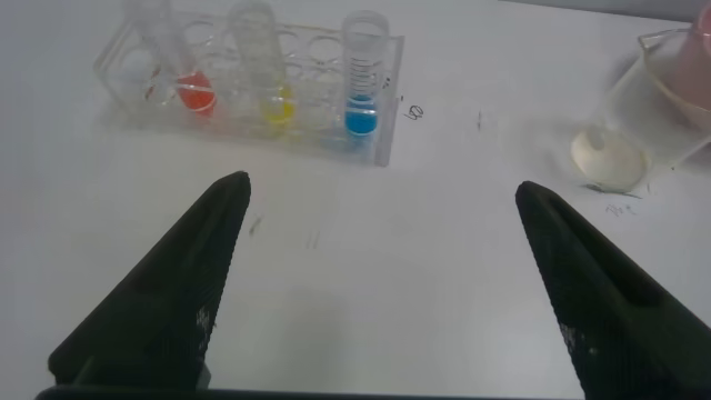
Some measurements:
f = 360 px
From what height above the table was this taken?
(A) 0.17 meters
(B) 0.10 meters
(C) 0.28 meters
C
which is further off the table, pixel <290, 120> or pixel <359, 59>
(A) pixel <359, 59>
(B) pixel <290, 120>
A
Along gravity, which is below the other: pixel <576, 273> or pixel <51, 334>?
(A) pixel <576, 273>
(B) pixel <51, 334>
B
